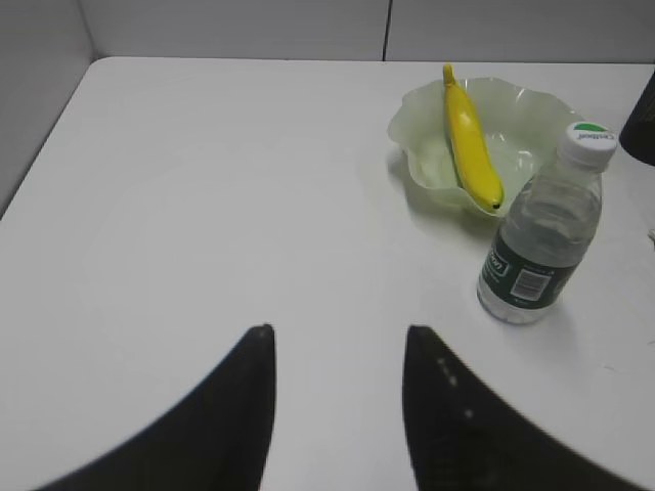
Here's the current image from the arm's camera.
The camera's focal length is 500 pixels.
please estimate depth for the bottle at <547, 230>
Roughly 34.3 centimetres
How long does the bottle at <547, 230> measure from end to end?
Roughly 16.4 centimetres
